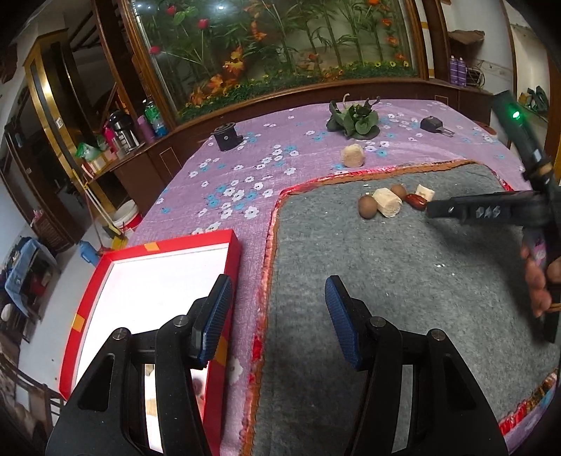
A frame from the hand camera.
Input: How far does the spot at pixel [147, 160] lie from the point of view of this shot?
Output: around 1294 mm
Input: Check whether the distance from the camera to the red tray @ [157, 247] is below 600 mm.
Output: yes
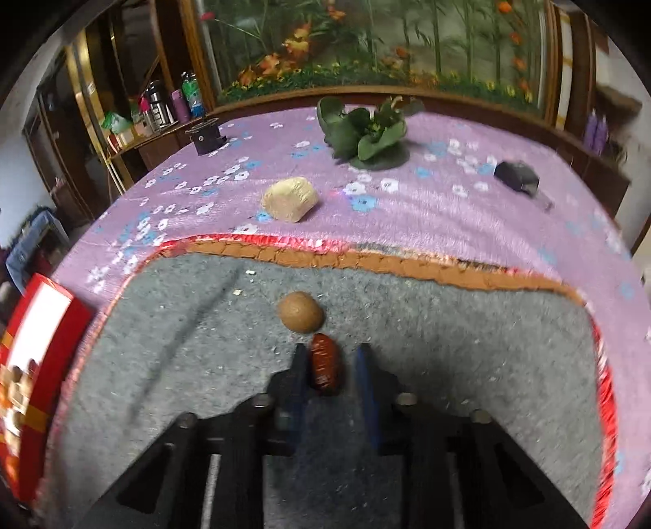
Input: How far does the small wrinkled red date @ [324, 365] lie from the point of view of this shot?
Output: around 114 mm
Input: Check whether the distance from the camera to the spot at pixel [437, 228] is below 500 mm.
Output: yes
